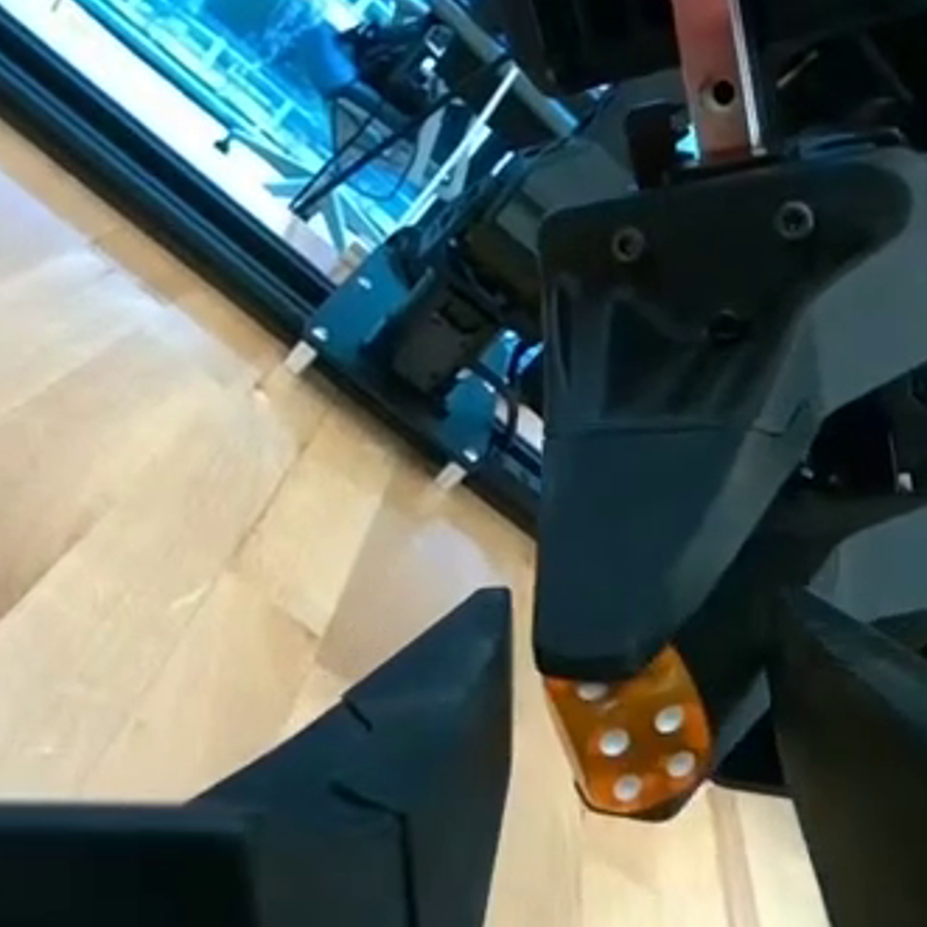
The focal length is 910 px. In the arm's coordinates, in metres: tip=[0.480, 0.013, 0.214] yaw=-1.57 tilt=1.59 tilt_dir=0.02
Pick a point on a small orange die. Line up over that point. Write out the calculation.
Small orange die: at (625, 737)
Spot straight below the gripper: (632, 629)
Offset right in the picture ≈ 0.005 m
Offset up in the picture ≈ -0.010 m
Picture right, in the arm's axes = (cos(yaw), sin(yaw)) = (cos(-1.57), sin(-1.57)) = (0.001, -1.000)
Picture up, in the arm's axes = (-sin(yaw), cos(yaw)) = (1.000, 0.001)
Move = offset right · picture right + offset up · picture up = 0.005 · (0.001, -1.000) + (-0.010) · (1.000, 0.001) = (-0.010, -0.005) m
Goal = tip + move = (0.480, 0.013) + (-0.010, -0.005) = (0.470, 0.008) m
Length of the move = √((-0.010)² + (-0.005)²) = 0.011 m
Lined up to begin with (within 0.02 m)? 0.011 < 0.02, so yes
